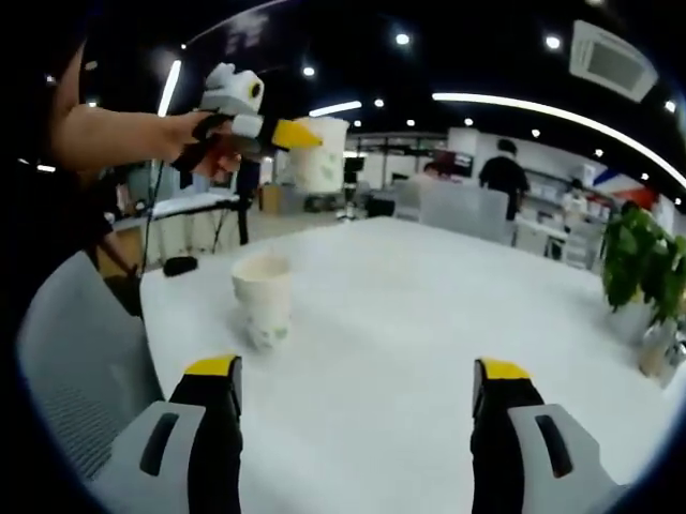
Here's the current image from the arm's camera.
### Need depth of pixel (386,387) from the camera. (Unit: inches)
8.7

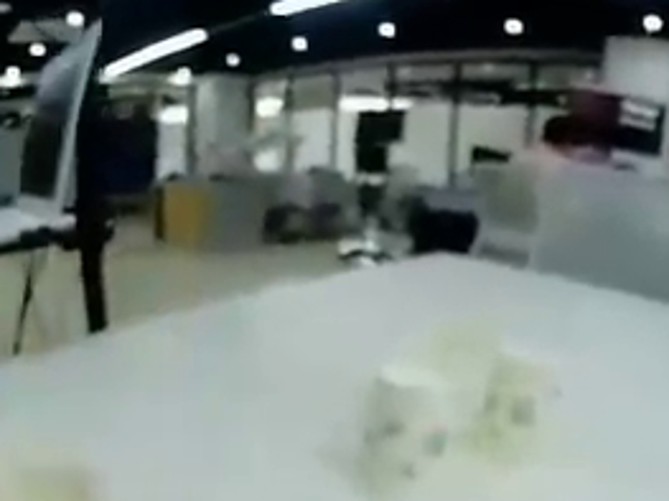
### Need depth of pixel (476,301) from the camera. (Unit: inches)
33.3

